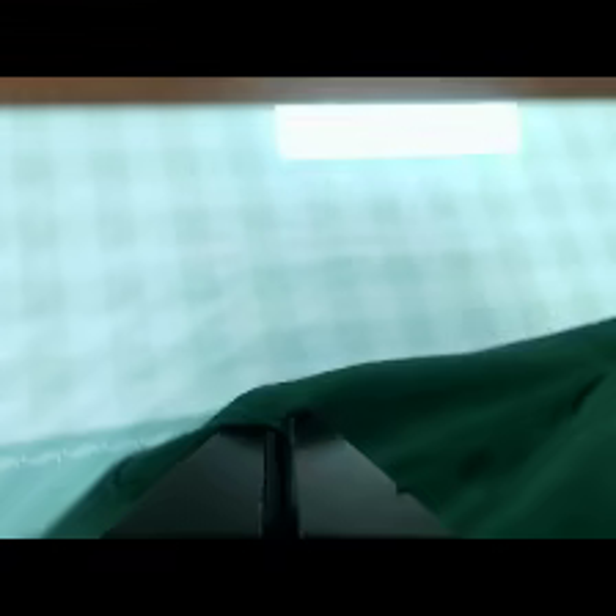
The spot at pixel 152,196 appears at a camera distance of 70.4 cm.
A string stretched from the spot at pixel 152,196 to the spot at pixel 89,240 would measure 8.5 cm.
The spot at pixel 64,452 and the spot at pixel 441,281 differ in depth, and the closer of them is the spot at pixel 64,452.
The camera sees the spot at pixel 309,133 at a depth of 77.9 cm.
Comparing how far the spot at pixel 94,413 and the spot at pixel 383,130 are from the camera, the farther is the spot at pixel 383,130.
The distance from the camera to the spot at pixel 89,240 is 66.8 cm.
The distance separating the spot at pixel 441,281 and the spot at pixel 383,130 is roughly 20.5 cm.
